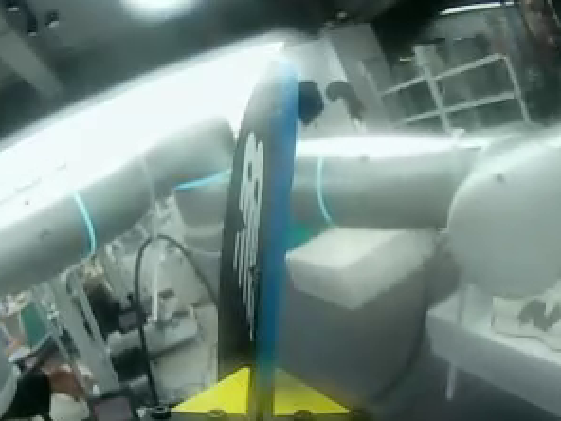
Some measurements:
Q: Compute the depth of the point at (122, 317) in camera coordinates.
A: 322.0 centimetres
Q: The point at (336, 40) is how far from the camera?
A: 484.4 centimetres
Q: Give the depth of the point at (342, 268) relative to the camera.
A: 111.6 centimetres
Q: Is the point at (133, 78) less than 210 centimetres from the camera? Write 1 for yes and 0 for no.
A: 0
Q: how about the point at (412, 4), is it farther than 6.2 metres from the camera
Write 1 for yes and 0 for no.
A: 0
